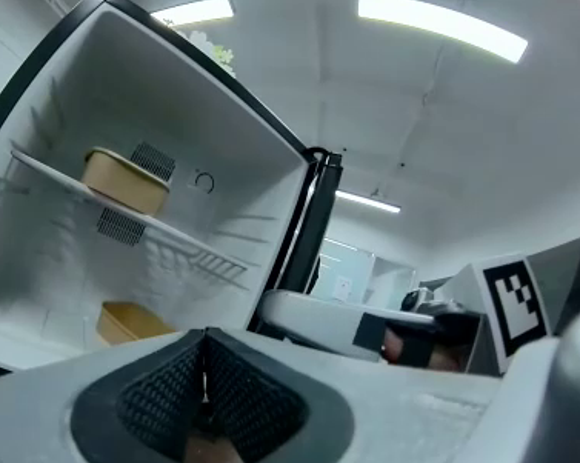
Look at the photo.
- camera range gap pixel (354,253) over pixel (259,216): 14 ft
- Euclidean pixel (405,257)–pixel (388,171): 6 ft
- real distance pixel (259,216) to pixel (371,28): 10 ft
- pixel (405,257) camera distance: 16 ft
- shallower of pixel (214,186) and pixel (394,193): pixel (214,186)
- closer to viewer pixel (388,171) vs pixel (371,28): pixel (371,28)
